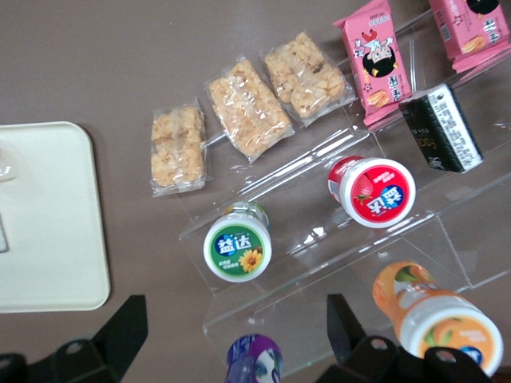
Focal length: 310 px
Up or down, and how much, to bring the fingers in line with the orange bottle @ (434, 315) in the wrist camera picture? (in millimeters)
26 millimeters down
Where does the orange bottle @ (434, 315) sit laterally compared with the fingertips? (in millimeters)
117 millimeters to the right
Looking down the gripper's axis, how far ahead of the tips is the orange bottle @ (434, 315)? (in millimeters)
29 millimeters
